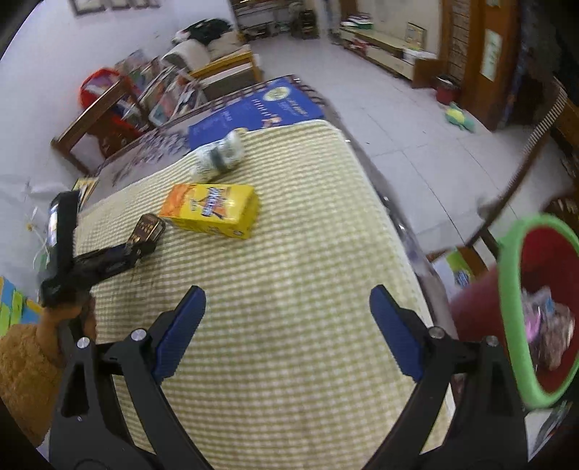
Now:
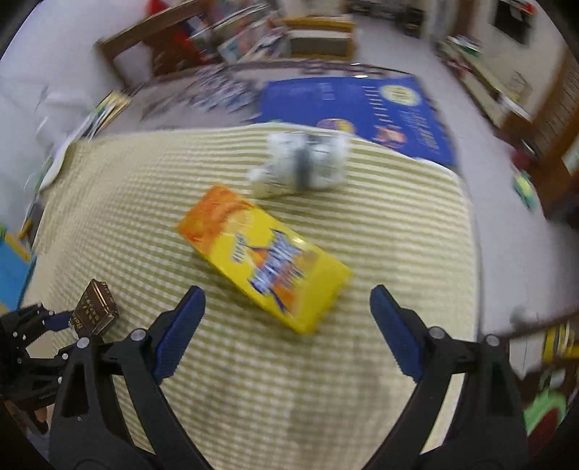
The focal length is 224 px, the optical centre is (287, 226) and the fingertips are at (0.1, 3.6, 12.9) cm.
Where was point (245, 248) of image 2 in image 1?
[196, 203]
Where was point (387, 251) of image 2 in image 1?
[284, 179]
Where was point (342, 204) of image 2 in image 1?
[249, 169]
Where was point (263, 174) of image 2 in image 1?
[196, 168]
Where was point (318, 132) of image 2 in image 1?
[225, 140]
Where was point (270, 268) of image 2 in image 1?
[210, 203]
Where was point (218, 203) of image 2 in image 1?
[178, 192]
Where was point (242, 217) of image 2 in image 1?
[192, 192]
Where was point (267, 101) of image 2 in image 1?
[193, 138]
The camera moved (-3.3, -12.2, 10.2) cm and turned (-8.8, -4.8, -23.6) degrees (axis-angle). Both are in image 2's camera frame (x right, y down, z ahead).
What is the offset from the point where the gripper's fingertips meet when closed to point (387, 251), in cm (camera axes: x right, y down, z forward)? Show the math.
In image 1: (284, 179)
Lens distortion: small
Without the rotation = (284, 179) rotated by (8.8, 4.8, 23.6) degrees = (330, 149)
Parallax in y = 149 - 251 = -102 px
Pixels from centre = 149 - 226 = -77 px
Depth = (focal length · move down - pixels from centre · move ahead) / parallax = (224 · (-12.2) - (-77) · 10.2) / (-102) = (-2732.8 - (-785.4)) / (-102) = -1947.4 / (-102) = 19.1 cm
Right of the camera ≈ 9.1 cm
Down from the camera ≈ 2.3 cm
From the fingertips = (right, down, depth) - fingertips = (9.1, 2.3, 19.1) - (0.1, 3.6, 12.9) = (9.0, -1.3, 6.2) cm
Between the fingers? no
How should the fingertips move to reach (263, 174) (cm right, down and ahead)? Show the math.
In image 1: (196, 168)
Lens distortion: too large to triangulate
Estimated depth ≈ 18.0 cm
Right of the camera ≈ -2.0 cm
Down from the camera ≈ -4.4 cm
From the fingertips = (right, down, depth) - fingertips = (-2.0, -4.4, 18.0) - (0.1, 3.6, 12.9) = (-2.1, -8.0, 5.1) cm
Between the fingers? no
